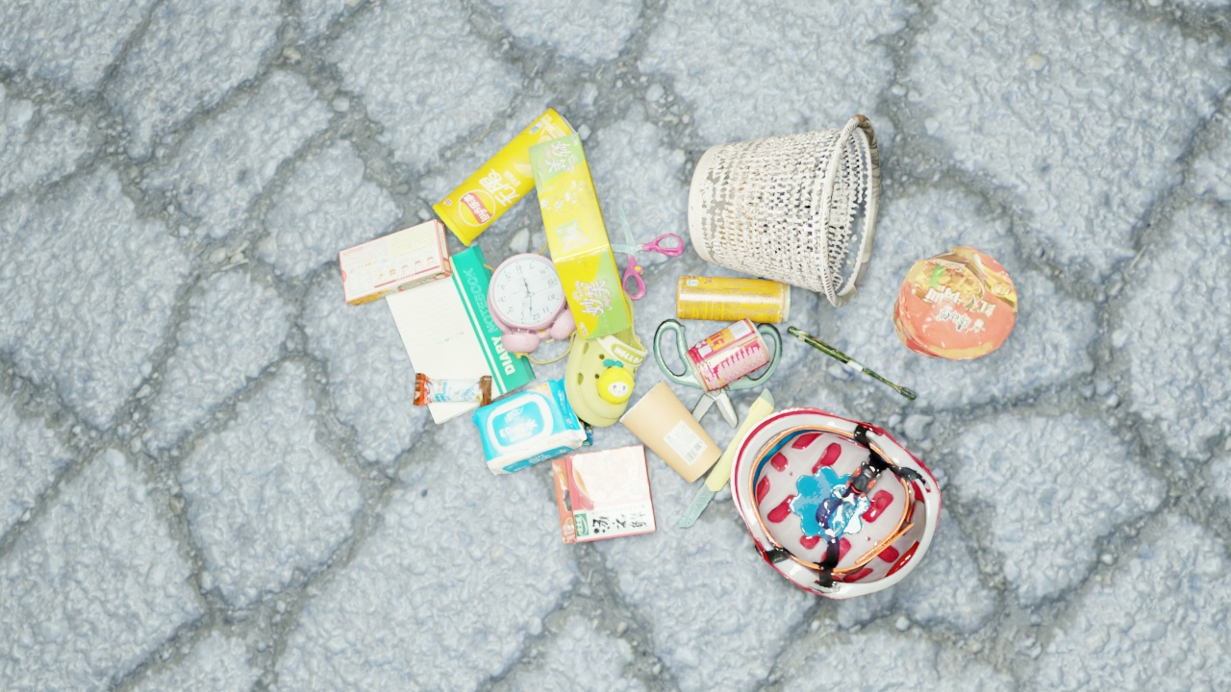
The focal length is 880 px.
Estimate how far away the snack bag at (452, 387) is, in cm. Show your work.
Opposite edges: (414, 389), (491, 389)
Physical size ≈ 10.3 cm
Size in pixels = 491 - 414 = 77 px
Distance from the camera = focal length * physical size / size in pixels = 880 * 10.3 / 77 = 117.7 cm
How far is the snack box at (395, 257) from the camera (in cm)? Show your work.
Opposite edges: (341, 280), (447, 246)
Physical size ≈ 15.1 cm
Size in pixels = sqrt((447 - 341)^2 + (280 - 246)^2) = 111 px
Distance from the camera = focal length * physical size / size in pixels = 880 * 15.1 / 111 = 119.7 cm
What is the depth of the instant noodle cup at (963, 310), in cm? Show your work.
Opposite edges: (894, 305), (1018, 305)
Physical size ≈ 15.4 cm
Size in pixels = 1018 - 894 = 124 px
Distance from the camera = focal length * physical size / size in pixels = 880 * 15.4 / 124 = 109.3 cm
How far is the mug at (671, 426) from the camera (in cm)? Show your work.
Opposite edges: (640, 399), (708, 470)
Physical size ≈ 12.6 cm
Size in pixels = sqrt((708 - 640)^2 + (470 - 399)^2) = 98 px
Distance from the camera = focal length * physical size / size in pixels = 880 * 12.6 / 98 = 113.1 cm
